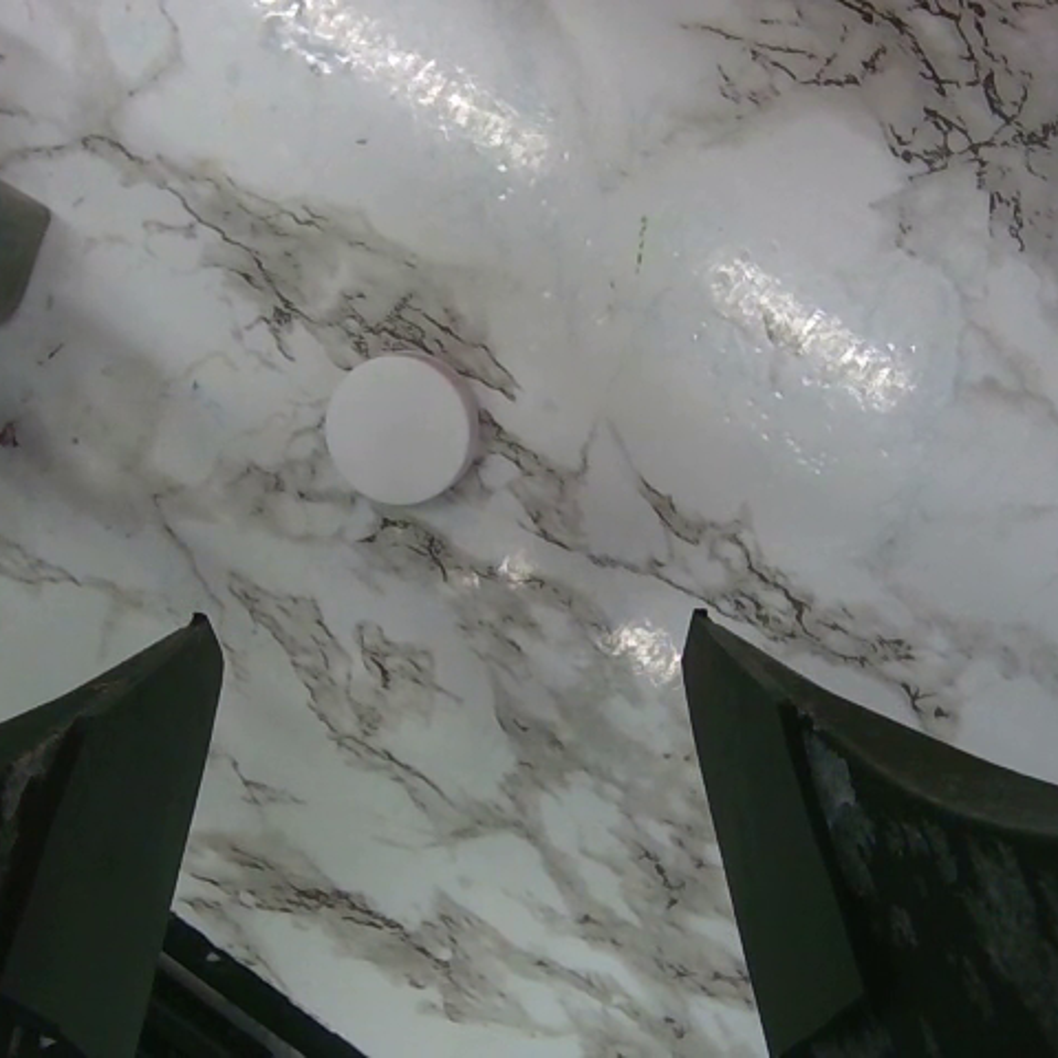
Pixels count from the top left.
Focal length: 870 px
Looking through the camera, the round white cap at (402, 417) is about 0.222 m away.
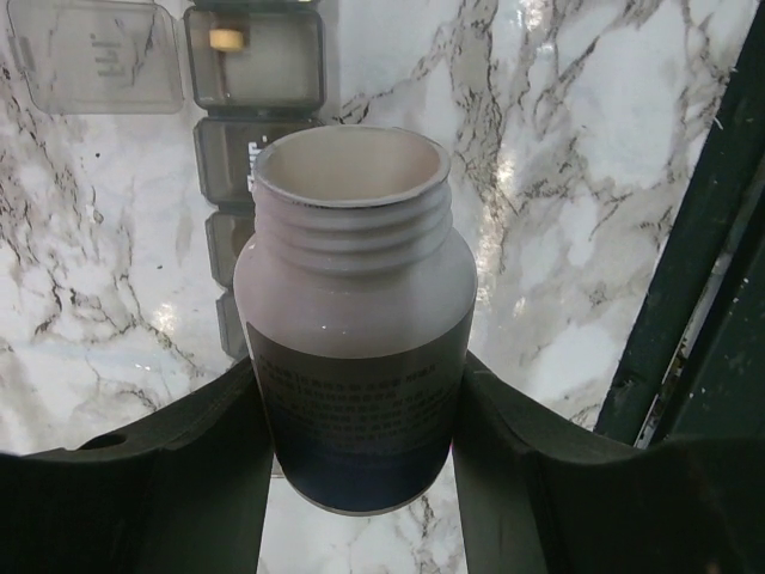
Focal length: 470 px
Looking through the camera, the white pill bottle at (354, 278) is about 0.078 m away.
